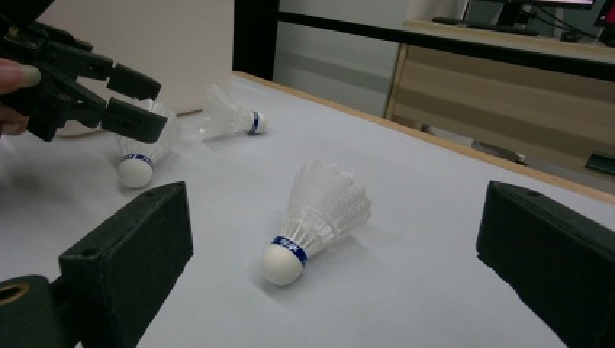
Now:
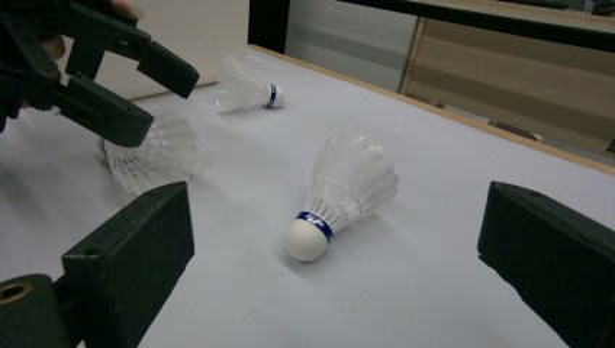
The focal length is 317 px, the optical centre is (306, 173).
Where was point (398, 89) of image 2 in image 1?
[383, 112]
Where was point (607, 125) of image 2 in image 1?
[583, 144]
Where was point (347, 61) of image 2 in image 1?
[334, 85]
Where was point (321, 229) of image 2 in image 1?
[295, 254]
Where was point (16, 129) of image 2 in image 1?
out of view
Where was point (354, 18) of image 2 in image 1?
[340, 44]
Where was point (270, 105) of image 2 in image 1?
[253, 131]
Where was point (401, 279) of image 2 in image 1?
[374, 300]
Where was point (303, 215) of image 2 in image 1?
[278, 240]
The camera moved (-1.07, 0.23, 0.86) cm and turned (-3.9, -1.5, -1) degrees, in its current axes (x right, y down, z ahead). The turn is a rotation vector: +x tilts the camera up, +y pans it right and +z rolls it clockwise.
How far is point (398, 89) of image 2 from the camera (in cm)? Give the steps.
In image 1: (383, 112)
Lens distortion: small
With the camera's turn undone = (383, 112) rotated by (3.9, 1.5, 1) degrees = (394, 90)
Disparity in x = 394 − 398 = -4 px, too small to triangulate
Depth ≈ 151.1 cm
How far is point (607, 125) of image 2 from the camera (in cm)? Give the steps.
In image 1: (583, 144)
Lens distortion: small
With the camera's turn undone = (583, 144) rotated by (3.9, 1.5, 1) degrees = (601, 126)
Disparity in x = 601 − 607 = -6 px, too small to triangulate
Depth ≈ 109.0 cm
